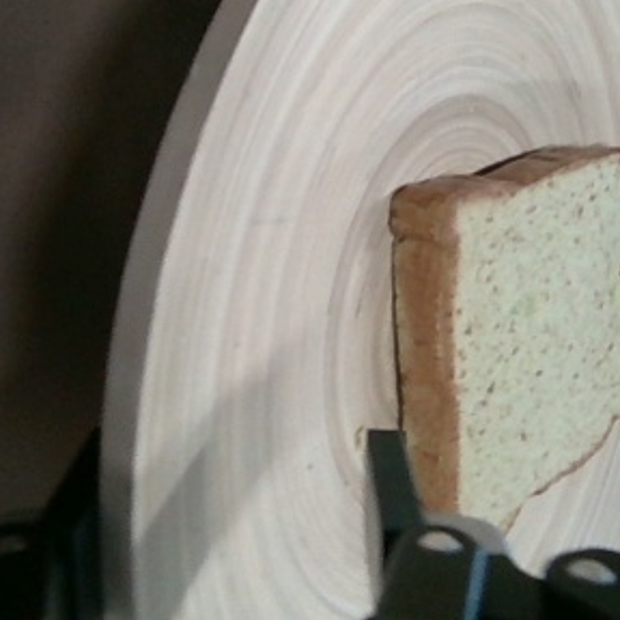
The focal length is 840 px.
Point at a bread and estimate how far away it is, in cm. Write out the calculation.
Pixel: (534, 321)
Edge pixels: (523, 154), (537, 496)
Span in the image = √((537 − 523)² + (496 − 154)²) = 342 px
True span ≈ 11.1 cm
Depth = focal length × true span / span in the image = 840 × 11.1 / 342 = 27.3 cm
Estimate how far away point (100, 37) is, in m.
0.17
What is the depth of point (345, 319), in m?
0.21
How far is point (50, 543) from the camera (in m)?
0.12
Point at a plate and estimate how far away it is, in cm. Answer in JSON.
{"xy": [315, 224], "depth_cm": 19.2}
